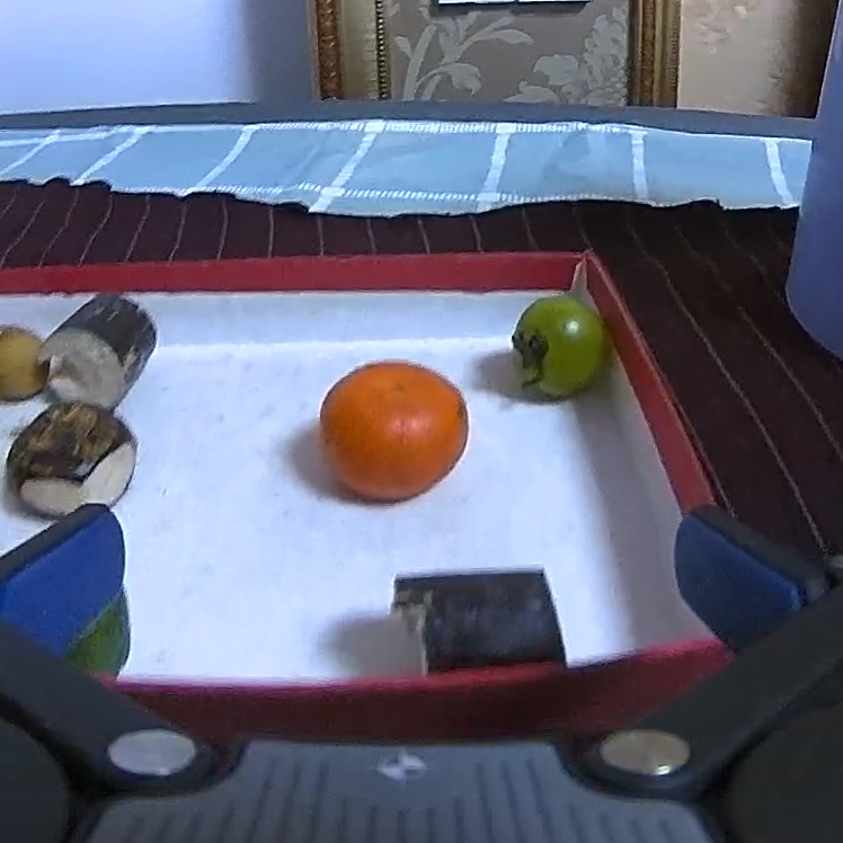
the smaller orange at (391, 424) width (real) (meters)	0.042
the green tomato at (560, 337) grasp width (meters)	0.031
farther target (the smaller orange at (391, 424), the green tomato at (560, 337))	green tomato
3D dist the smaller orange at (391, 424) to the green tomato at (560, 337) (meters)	0.072
